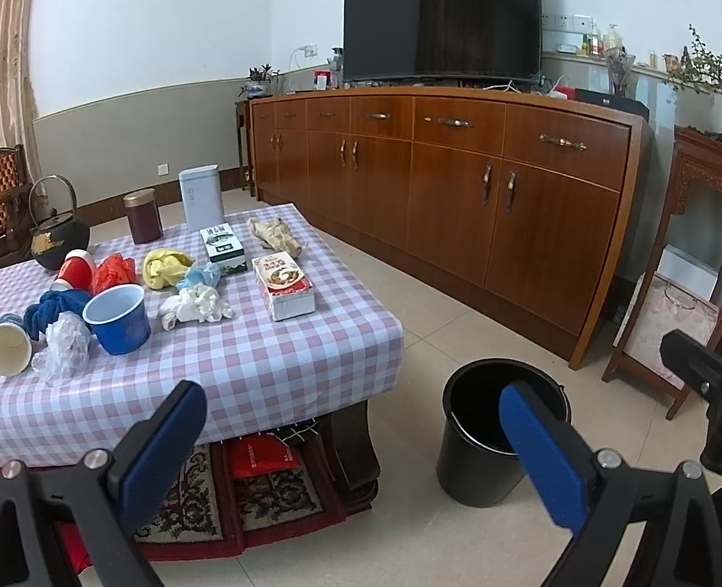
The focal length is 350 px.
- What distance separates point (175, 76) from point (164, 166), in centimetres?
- 74.3 centimetres
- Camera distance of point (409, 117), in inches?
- 45.4 inches
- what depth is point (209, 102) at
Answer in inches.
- 91.1 inches
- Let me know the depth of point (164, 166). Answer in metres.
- 2.333 metres
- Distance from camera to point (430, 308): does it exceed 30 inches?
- yes
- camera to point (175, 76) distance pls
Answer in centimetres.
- 205.6 centimetres
